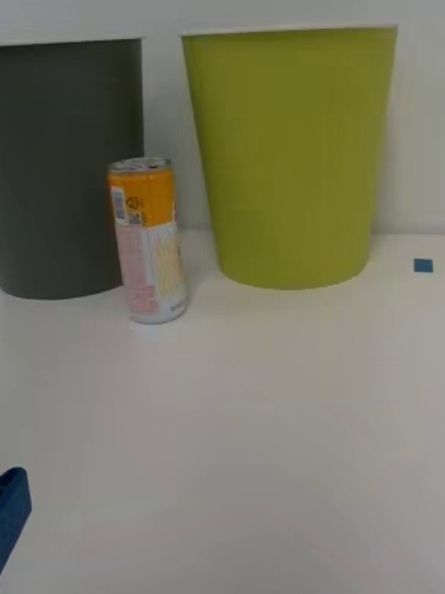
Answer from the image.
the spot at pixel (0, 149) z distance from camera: 20.0 inches
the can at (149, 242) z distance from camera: 19.0 inches
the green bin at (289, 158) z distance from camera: 20.0 inches
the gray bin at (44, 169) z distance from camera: 20.4 inches
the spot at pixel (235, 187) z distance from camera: 21.3 inches
